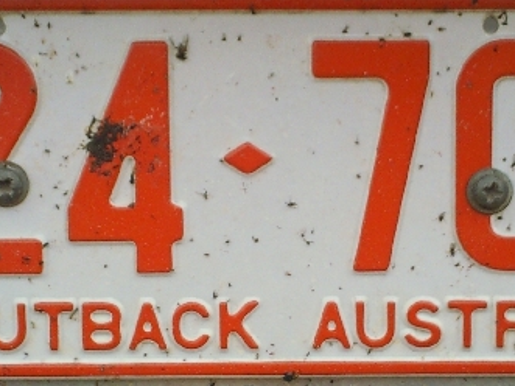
Q: Distance from the license plate at pixel column 248, row 185 to the license plate border at pixel column 254, row 5, in m?
A: 0.06 m
Q: Find the distance between the license plate border and the camera. (in m)
A: 0.49 m
Q: What depth would a depth sensor at the camera report for the license plate at pixel column 248, row 185, in m?
A: 0.50 m
Q: depth of the number 7
(in m)
A: 0.49 m
Q: How much distance separates the camera from pixel column 389, row 355, in m?
A: 0.51 m
